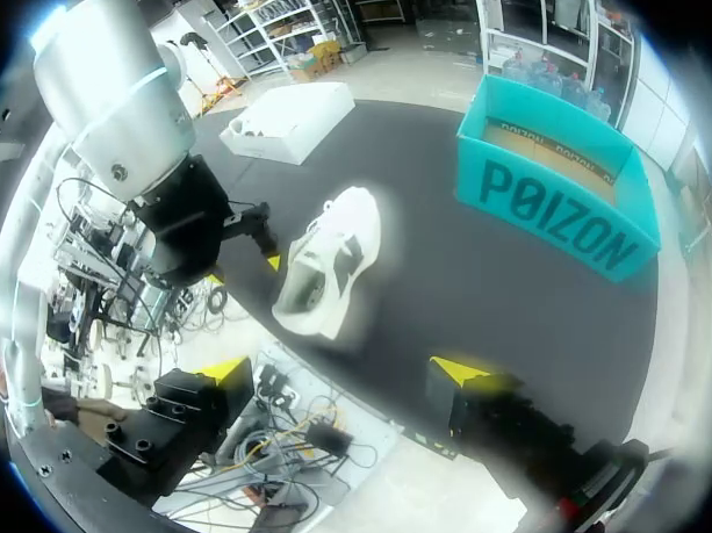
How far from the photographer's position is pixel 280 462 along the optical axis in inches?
32.90

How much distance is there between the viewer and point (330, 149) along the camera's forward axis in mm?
598

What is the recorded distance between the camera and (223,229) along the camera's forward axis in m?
0.214

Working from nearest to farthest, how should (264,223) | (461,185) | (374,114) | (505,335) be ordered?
1. (264,223)
2. (505,335)
3. (461,185)
4. (374,114)

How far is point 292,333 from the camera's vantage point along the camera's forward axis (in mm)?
429

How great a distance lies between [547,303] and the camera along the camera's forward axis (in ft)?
1.047

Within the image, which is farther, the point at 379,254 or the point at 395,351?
the point at 379,254

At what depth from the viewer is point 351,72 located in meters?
2.405

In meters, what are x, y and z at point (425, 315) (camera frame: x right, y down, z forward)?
(0.112, 0.077, 0.377)

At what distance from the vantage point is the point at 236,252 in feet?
1.806

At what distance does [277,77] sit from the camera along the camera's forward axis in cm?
311.2

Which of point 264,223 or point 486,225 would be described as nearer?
point 264,223

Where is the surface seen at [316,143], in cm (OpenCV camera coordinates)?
(-10.5, -34.1, 61.3)

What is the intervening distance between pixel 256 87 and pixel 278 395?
456.1cm

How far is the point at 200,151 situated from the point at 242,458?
1434 millimetres

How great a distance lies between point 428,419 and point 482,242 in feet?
1.017

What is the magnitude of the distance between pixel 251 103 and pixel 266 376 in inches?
142.83

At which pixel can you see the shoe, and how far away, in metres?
(329, 264), 0.351 metres
